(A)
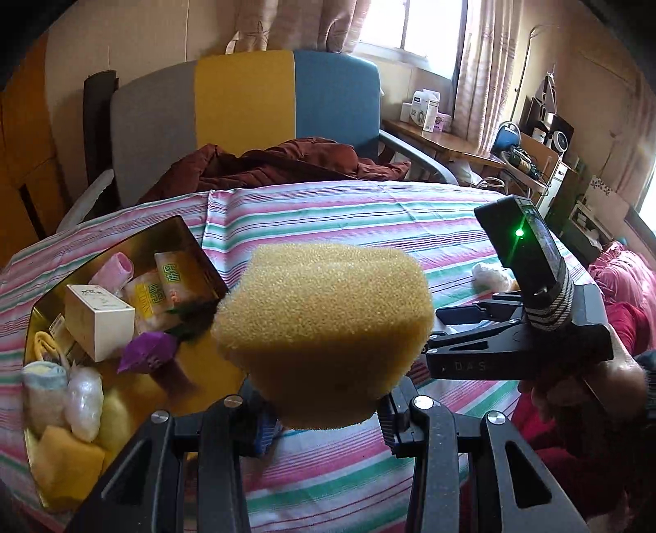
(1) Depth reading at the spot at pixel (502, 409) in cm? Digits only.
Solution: 18.9
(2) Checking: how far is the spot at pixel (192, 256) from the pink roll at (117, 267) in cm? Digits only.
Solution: 10.1
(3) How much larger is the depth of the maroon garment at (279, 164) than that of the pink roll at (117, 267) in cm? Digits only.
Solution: 30.7
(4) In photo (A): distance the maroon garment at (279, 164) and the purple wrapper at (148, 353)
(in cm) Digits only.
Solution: 50.1
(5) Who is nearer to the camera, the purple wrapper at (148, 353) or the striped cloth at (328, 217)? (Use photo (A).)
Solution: purple wrapper
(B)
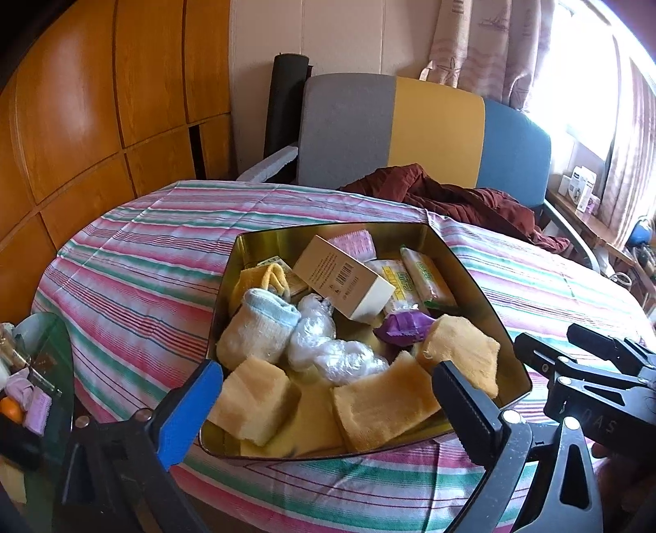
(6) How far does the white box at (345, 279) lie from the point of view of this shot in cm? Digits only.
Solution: 24.4
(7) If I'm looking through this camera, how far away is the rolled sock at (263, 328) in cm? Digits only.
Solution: 19.6
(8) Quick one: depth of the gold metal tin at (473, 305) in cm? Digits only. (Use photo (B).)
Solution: 25.2
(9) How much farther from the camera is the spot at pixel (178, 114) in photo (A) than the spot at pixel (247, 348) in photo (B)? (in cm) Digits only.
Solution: 43.8
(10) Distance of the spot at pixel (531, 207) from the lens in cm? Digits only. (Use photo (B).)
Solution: 78.4
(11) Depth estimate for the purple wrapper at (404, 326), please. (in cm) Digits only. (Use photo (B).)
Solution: 21.5
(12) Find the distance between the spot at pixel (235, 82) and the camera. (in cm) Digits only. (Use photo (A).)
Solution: 63.6
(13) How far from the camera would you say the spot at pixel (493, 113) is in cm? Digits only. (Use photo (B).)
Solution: 65.7
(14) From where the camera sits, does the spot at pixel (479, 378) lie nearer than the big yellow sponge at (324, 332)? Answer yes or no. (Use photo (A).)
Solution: No.
